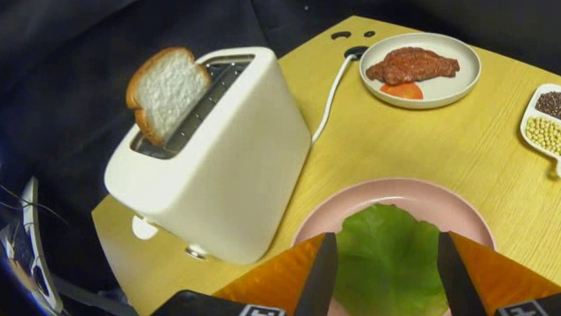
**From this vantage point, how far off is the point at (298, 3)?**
78.1 cm or so.

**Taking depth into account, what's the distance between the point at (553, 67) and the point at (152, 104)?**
Roughly 62.1 cm.

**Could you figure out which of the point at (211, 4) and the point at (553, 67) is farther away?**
The point at (211, 4) is the more distant one.

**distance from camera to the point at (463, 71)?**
Somewhere near 37.5 cm.

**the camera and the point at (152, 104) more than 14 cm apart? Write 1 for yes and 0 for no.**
1

